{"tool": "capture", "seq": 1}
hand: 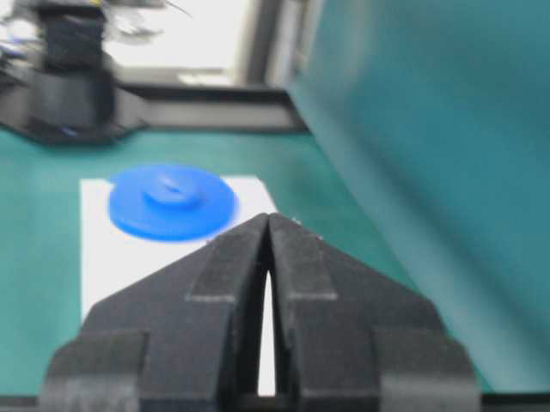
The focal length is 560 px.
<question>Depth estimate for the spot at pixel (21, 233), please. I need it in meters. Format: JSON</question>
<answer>{"value_m": 0.448}</answer>
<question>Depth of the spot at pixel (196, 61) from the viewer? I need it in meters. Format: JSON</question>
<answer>{"value_m": 1.156}</answer>
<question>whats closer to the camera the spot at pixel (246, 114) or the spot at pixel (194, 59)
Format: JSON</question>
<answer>{"value": "spot at pixel (246, 114)"}</answer>
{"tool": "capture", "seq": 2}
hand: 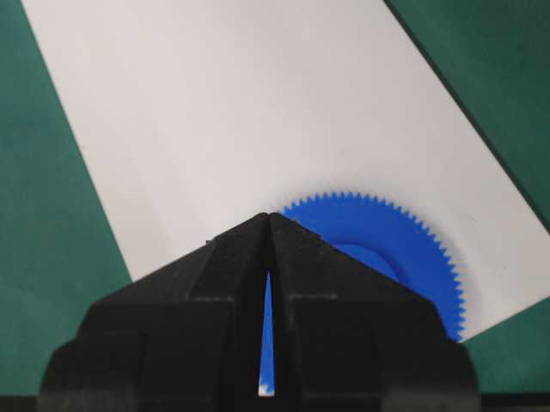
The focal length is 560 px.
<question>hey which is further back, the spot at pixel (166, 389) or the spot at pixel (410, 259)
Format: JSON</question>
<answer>{"value": "spot at pixel (410, 259)"}</answer>
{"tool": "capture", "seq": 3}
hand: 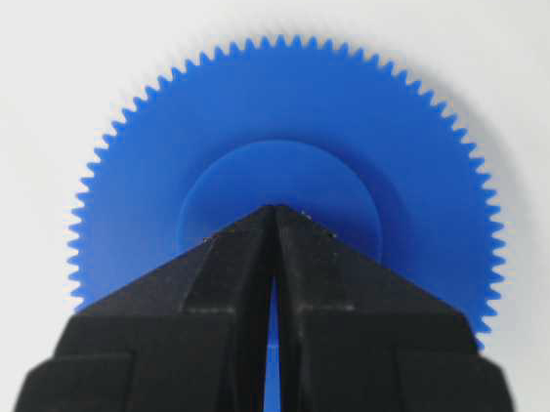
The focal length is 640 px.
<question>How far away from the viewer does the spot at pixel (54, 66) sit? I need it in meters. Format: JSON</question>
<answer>{"value_m": 0.202}</answer>
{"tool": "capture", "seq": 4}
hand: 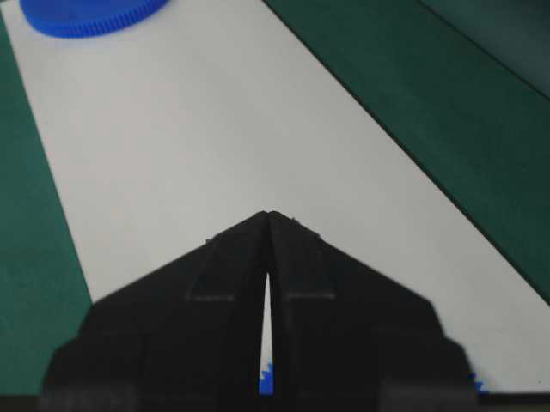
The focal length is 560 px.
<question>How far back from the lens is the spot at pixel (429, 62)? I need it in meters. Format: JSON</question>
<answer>{"value_m": 0.414}</answer>
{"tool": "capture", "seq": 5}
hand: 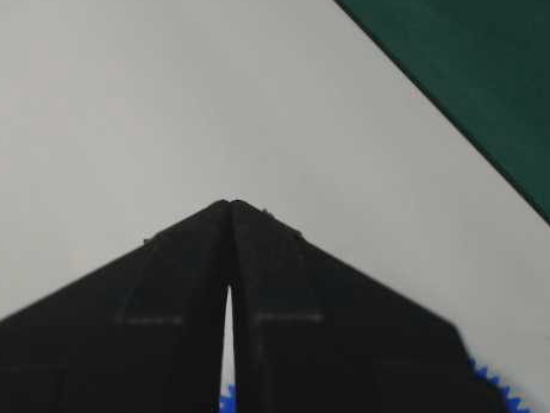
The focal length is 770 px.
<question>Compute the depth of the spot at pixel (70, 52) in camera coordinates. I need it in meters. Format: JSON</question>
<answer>{"value_m": 0.417}</answer>
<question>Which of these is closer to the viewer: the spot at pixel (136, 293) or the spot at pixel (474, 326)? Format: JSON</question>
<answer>{"value": "spot at pixel (136, 293)"}</answer>
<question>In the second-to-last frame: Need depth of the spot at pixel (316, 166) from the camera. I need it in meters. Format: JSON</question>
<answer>{"value_m": 0.373}</answer>
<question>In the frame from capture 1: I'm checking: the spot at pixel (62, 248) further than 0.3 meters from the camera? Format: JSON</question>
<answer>{"value": true}</answer>
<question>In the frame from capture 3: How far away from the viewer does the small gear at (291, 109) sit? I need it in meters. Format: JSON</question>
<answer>{"value_m": 0.168}</answer>
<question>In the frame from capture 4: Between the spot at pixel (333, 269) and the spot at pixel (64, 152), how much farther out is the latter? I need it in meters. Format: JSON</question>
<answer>{"value_m": 0.334}</answer>
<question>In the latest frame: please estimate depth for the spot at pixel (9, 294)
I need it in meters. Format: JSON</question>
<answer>{"value_m": 0.335}</answer>
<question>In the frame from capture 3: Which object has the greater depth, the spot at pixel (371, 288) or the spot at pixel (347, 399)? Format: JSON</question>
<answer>{"value": "spot at pixel (371, 288)"}</answer>
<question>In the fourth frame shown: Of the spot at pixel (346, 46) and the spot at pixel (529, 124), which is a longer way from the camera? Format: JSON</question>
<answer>{"value": "spot at pixel (346, 46)"}</answer>
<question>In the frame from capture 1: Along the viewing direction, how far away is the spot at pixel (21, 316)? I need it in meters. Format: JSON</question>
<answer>{"value_m": 0.372}</answer>
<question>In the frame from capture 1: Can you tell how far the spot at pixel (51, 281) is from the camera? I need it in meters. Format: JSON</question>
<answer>{"value_m": 0.402}</answer>
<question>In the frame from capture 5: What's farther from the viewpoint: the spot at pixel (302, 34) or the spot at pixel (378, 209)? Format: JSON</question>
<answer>{"value": "spot at pixel (302, 34)"}</answer>
